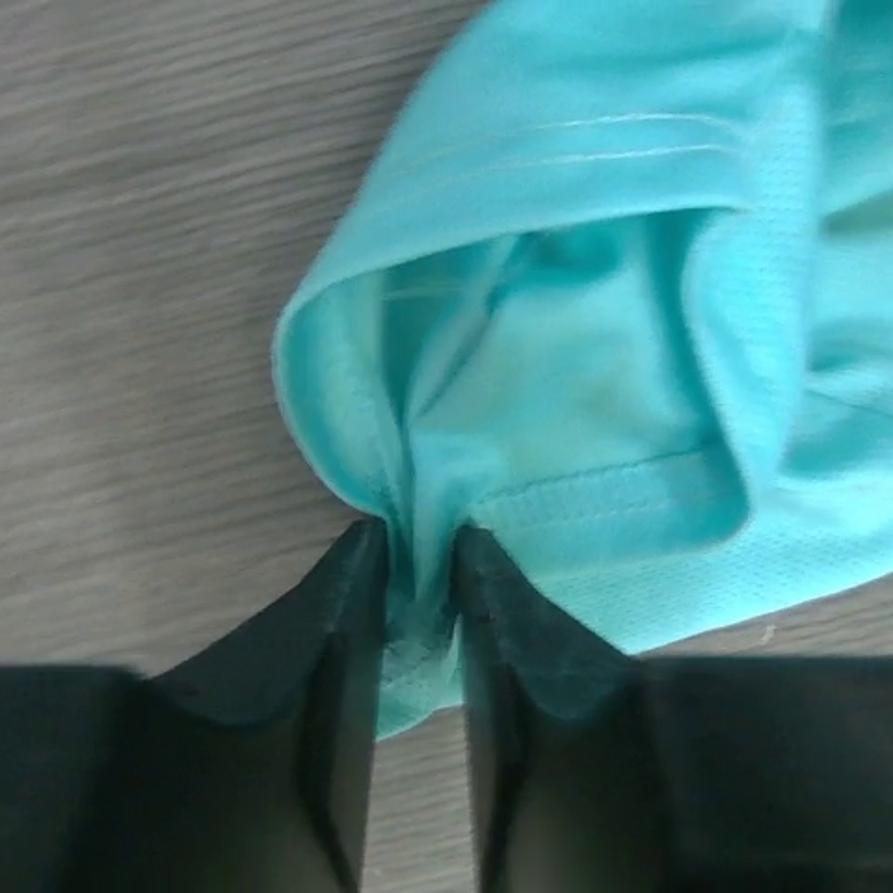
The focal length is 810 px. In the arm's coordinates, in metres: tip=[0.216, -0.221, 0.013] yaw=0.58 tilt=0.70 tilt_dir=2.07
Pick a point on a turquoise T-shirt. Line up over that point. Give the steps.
Turquoise T-shirt: at (763, 261)
Spot straight below the gripper: (414, 547)
Error right in the image ≈ 0.051 m
Error up in the image ≈ 0.051 m
Image right, in the arm's axes = (cos(yaw), sin(yaw)) = (cos(0.58), sin(0.58)) = (0.836, 0.548)
Image up, in the arm's axes = (-sin(yaw), cos(yaw)) = (-0.548, 0.836)
Move = error right × image right + error up × image up = 0.051 × (0.836, 0.548) + 0.051 × (-0.548, 0.836) = (0.015, 0.071) m
Target = tip + move = (0.216, -0.221) + (0.015, 0.071) = (0.231, -0.150) m
Distance to move = √(0.015² + 0.071²) = 0.073 m
Lined up to begin with (within 0.02 m)? 0.073 ≥ 0.02, so no
